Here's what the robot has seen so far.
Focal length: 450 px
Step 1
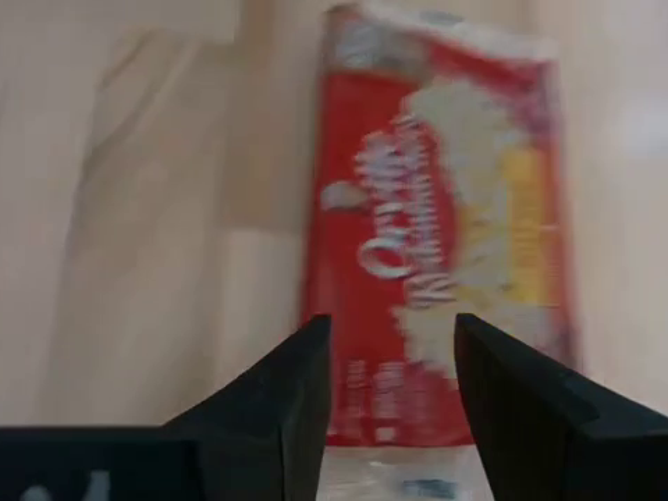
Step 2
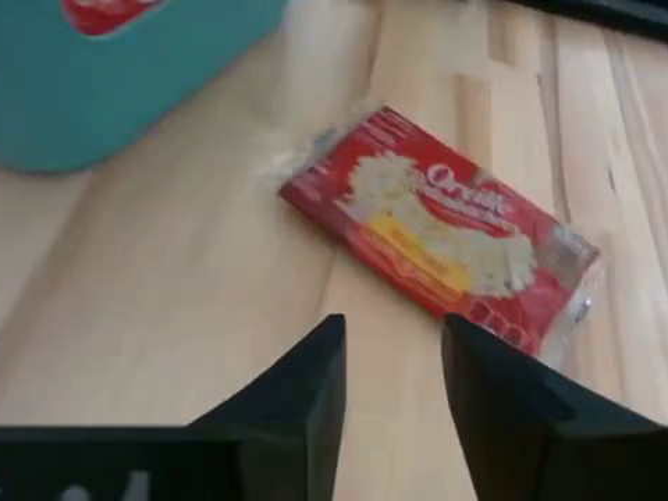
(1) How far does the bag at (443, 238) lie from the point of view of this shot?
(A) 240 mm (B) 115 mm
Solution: A
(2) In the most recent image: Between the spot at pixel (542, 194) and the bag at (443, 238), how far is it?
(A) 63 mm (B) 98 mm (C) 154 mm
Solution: B
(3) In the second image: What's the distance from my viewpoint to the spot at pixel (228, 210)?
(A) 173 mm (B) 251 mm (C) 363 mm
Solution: B
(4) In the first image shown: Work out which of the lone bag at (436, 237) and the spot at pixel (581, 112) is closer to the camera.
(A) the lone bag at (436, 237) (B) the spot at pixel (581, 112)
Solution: A
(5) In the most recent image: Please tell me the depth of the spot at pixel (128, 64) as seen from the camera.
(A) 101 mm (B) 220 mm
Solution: B
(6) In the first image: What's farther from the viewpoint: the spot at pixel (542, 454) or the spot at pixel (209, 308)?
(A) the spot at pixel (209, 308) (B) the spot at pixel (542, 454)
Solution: A
